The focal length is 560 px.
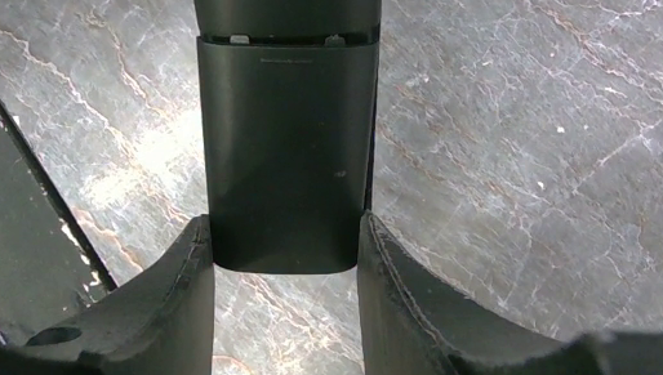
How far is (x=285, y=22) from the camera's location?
0.109 m

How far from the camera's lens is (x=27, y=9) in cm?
26.9

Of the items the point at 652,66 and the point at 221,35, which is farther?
the point at 652,66

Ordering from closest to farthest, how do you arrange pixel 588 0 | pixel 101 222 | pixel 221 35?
pixel 221 35, pixel 588 0, pixel 101 222

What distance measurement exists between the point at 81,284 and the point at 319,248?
0.187 m

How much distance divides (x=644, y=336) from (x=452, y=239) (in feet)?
0.754

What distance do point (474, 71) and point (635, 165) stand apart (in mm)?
82

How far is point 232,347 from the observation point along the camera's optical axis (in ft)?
0.892

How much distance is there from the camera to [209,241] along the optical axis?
0.407 ft

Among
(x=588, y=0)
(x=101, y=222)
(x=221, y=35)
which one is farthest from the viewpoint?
(x=101, y=222)

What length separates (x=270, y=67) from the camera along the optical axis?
11.3 cm

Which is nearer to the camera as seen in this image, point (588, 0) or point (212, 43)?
point (212, 43)

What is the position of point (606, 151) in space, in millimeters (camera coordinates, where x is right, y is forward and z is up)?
(122, 255, 16)

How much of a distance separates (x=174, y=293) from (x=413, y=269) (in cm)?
4.3

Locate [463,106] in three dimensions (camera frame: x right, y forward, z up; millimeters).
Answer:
(60, 258, 37)

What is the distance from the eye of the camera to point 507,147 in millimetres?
258

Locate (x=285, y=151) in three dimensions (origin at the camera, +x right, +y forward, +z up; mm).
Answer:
(-10, 123, 8)

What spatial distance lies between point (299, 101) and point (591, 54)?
0.187 metres

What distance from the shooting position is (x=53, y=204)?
0.273 m

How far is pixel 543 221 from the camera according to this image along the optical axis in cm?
25.9

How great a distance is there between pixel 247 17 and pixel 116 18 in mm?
189

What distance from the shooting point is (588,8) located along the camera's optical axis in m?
0.252
